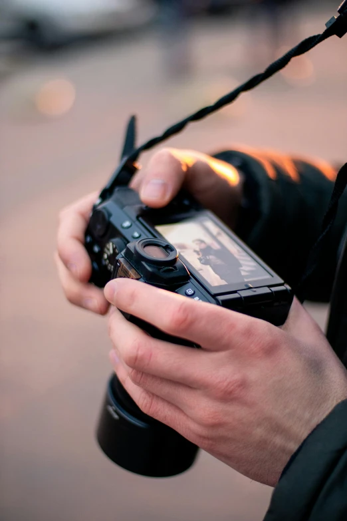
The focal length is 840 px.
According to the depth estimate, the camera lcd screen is 452 mm from the camera.
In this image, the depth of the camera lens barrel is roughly 465 mm.
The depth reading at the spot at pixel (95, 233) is 489 mm.
